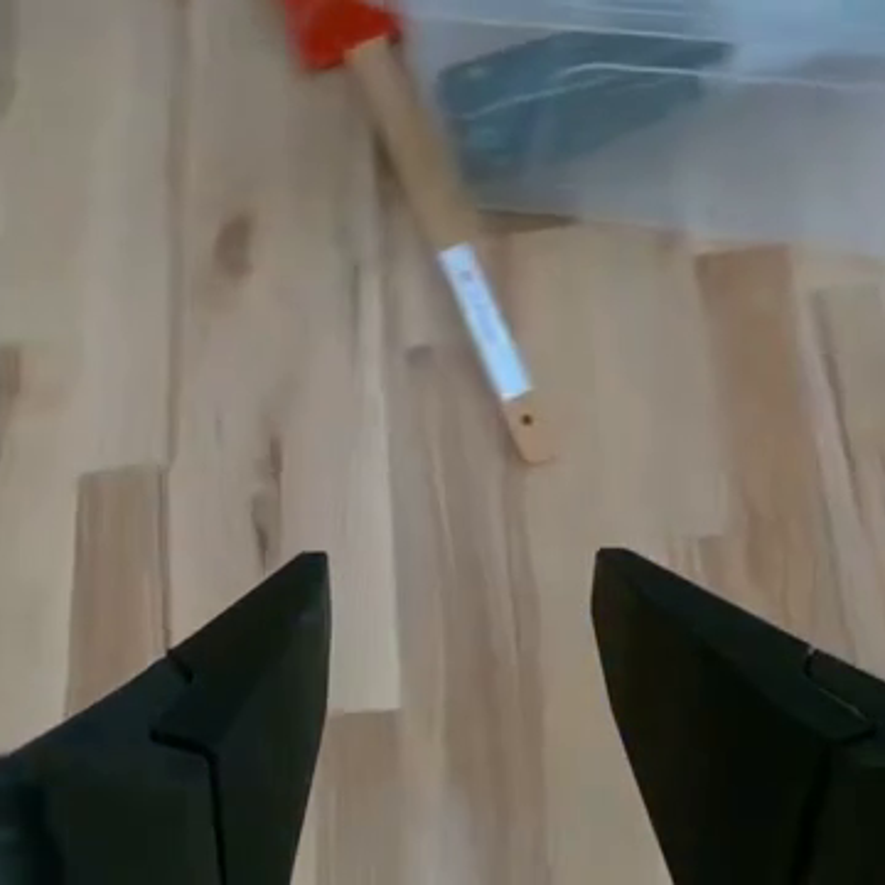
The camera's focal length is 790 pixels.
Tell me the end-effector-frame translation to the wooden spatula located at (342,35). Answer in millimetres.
37 mm left; 106 mm up; 331 mm forward
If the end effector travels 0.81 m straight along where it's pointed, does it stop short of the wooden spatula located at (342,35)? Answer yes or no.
No
